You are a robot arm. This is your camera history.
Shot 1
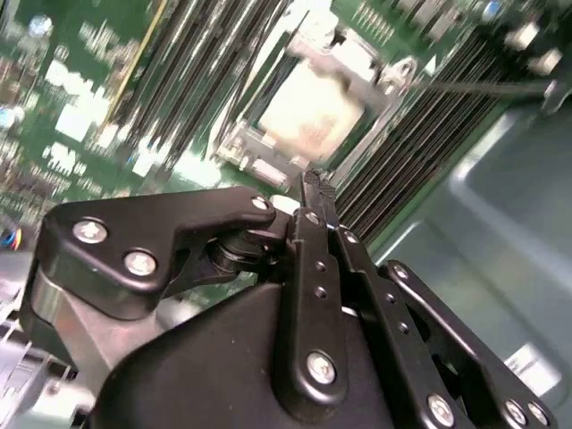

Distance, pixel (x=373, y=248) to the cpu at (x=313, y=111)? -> around 3.9 in
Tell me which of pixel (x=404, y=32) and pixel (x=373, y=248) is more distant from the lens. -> pixel (x=373, y=248)
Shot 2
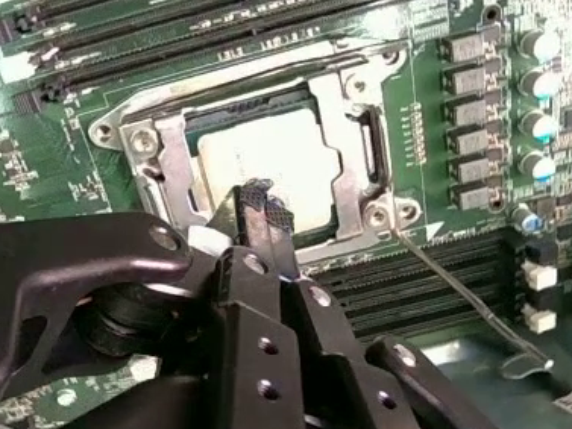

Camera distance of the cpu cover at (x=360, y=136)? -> around 7.9 in
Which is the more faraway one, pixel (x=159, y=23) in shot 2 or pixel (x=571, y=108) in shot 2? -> pixel (x=571, y=108) in shot 2
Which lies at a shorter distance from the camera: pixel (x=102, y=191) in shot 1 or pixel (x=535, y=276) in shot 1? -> pixel (x=535, y=276) in shot 1
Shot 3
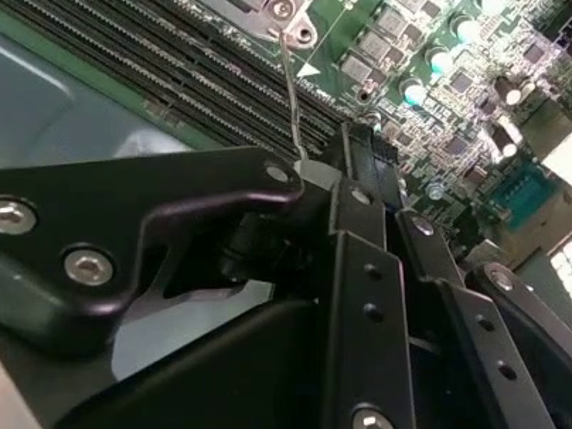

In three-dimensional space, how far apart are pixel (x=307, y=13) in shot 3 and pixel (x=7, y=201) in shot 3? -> around 5.7 in
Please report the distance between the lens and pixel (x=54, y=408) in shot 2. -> around 9.3 in
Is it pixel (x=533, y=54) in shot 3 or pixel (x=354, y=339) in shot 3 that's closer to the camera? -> pixel (x=354, y=339) in shot 3
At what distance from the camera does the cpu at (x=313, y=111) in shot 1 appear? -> around 6.9 in
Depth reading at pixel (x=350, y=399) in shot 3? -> around 2.7 in
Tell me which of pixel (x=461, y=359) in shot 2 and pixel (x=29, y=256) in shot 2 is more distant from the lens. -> pixel (x=461, y=359) in shot 2
